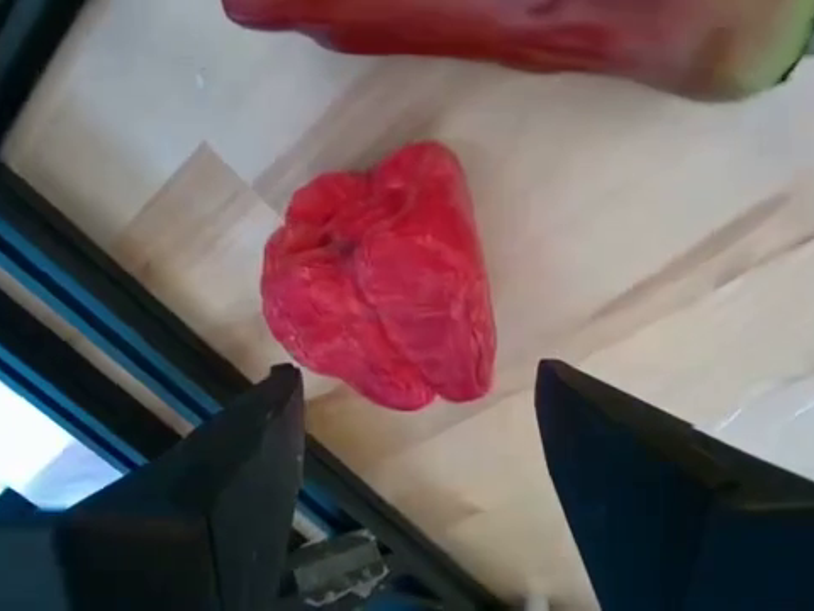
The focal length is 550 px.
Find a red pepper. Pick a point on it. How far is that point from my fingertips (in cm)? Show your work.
Where the fingertips would meet: at (410, 400), depth ≈ 10.9 cm
Red pepper: at (373, 287), depth ≈ 12.5 cm
Forward = object depth - fingertip depth = 12.5 - 10.9 = 1.6 cm
Right of the fingertips ≈ -0.7 cm
Down from the fingertips ≈ -2.3 cm
Distance = sqrt(forward^2 + right^2 + down^2) = sqrt(1.6^2 + (-0.7)^2 + (-2.3)^2) = 2.9 cm
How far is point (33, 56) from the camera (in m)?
0.17
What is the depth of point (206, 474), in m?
0.07
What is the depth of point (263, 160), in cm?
17.6
